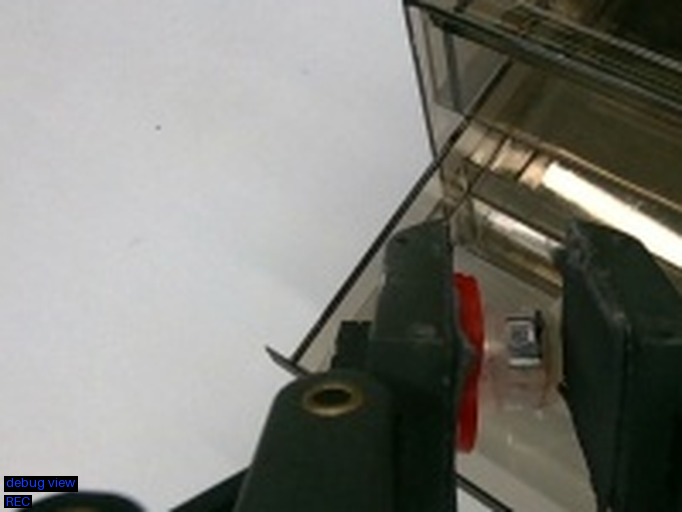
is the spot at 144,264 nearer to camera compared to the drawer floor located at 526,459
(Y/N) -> N.
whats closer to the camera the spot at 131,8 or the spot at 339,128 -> The spot at 339,128.
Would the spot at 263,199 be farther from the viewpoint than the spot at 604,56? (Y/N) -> Y.
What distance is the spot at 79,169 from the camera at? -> 277mm.
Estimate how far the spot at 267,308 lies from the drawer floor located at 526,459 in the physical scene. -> 91mm.
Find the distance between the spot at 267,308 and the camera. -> 236mm.
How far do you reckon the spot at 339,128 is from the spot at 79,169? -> 93mm.
